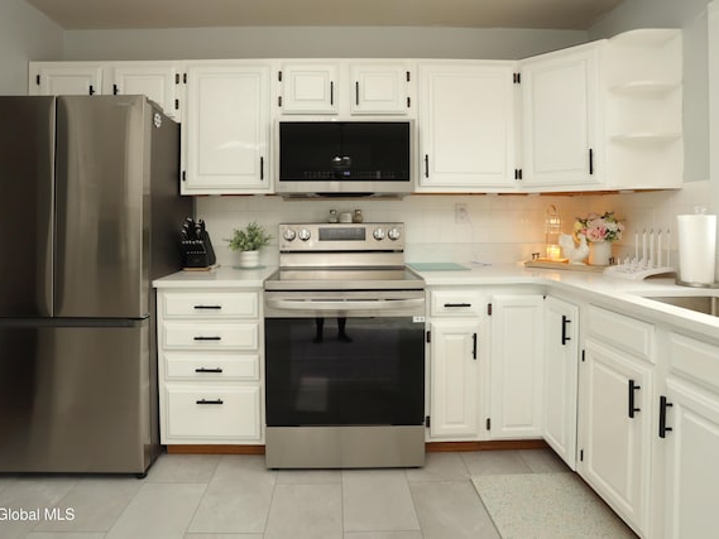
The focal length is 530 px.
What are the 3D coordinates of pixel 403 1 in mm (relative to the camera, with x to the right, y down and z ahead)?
(243, -1478, 2903)

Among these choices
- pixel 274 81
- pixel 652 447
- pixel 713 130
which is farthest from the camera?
pixel 274 81

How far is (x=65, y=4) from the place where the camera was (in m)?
2.88

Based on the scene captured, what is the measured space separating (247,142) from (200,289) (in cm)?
90

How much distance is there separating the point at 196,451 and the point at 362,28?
8.67 ft

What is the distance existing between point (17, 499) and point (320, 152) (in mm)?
2165

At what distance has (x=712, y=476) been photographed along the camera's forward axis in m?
1.46

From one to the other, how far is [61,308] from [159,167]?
82 centimetres

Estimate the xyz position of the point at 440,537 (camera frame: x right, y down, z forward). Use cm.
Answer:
(31, 102, 200)

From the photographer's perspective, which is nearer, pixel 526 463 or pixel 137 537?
pixel 137 537

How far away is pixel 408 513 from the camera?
7.12 ft

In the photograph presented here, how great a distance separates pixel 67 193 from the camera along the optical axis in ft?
7.78

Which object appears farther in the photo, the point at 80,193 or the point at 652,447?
the point at 80,193

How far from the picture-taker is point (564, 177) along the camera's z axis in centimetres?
281

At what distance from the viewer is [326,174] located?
2853 mm

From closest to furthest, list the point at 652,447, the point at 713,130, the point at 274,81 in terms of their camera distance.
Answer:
the point at 652,447
the point at 713,130
the point at 274,81

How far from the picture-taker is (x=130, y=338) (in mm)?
2422

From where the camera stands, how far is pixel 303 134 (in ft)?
9.32

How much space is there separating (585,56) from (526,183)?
698mm

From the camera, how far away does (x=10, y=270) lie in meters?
2.38

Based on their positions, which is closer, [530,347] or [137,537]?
[137,537]

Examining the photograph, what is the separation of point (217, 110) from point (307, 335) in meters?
1.38

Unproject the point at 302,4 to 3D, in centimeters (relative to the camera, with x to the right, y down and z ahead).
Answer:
(-32, -148, 292)
